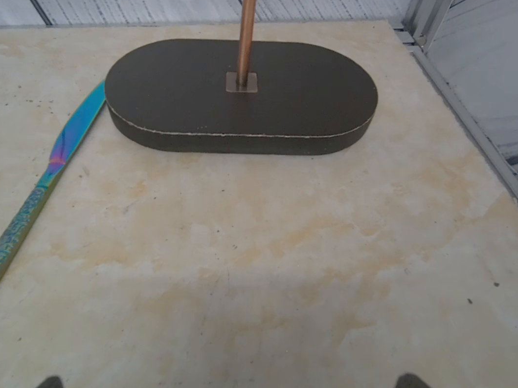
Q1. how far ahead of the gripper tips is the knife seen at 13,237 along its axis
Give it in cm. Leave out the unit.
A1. 9.9

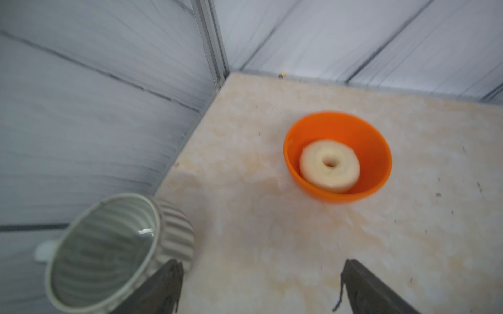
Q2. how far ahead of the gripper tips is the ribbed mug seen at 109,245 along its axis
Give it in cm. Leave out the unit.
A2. 5.7

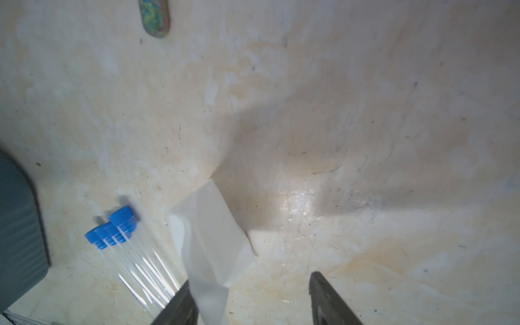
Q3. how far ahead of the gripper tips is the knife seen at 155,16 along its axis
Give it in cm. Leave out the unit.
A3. 5.3

